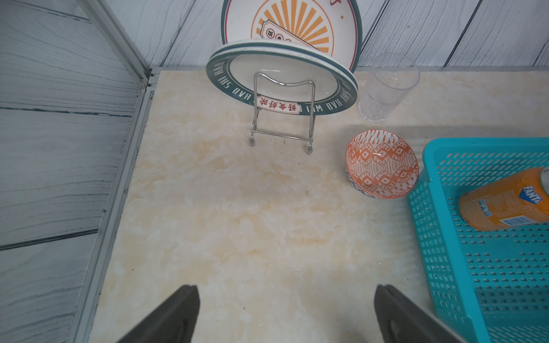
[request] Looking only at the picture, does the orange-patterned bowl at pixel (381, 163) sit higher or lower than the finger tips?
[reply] higher
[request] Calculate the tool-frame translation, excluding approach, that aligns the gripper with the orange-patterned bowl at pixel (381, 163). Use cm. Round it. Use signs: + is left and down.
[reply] -18, +4
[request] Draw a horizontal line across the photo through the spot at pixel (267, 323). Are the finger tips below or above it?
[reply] above
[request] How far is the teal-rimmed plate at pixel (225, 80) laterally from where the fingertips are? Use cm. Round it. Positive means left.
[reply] +8
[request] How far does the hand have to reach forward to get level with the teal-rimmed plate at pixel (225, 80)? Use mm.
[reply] 245
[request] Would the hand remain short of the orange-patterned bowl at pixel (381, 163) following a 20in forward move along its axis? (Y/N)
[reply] N
